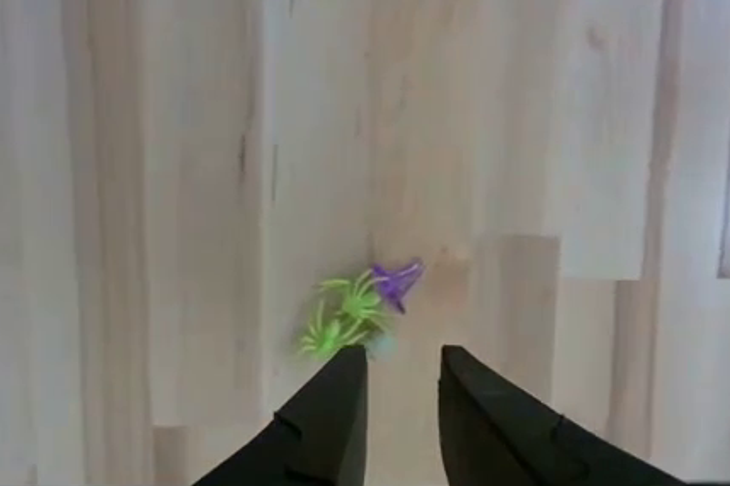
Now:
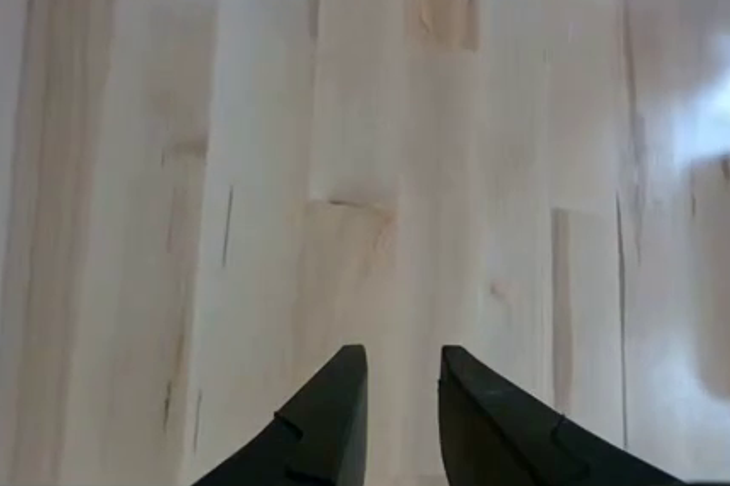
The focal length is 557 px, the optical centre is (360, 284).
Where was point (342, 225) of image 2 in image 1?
out of view
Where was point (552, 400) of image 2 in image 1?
[648, 162]
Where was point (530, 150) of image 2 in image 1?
out of view
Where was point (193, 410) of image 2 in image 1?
[269, 161]
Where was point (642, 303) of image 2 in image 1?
out of view
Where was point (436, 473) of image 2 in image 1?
[519, 234]
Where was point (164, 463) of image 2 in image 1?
[244, 213]
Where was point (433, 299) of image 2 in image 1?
[522, 45]
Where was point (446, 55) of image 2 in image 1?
out of view
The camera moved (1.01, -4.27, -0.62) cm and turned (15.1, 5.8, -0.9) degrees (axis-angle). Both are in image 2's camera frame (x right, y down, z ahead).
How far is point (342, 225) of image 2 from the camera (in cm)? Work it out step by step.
Match in image 1: out of view, so can't triangulate
Estimated depth ≈ 25.7 cm
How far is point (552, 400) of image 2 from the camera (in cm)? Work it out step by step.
Match in image 1: (648, 162)
Lens distortion: small
Corrected for the turn = (648, 162) rotated by (-15.1, -5.8, 0.9) degrees = (575, 317)
Parallax in y = 317 - 400 = -83 px
Pixels from centre = 317 - 284 = 33 px
Depth = (focal length × move down - pixels from centre × move ahead) / parallax = (557 × (-4.27) - 33 × (-0.62)) / (-83) = (-2378.39 - (-20.46)) / (-83) = -2357.93 / (-83) = 28.4 cm
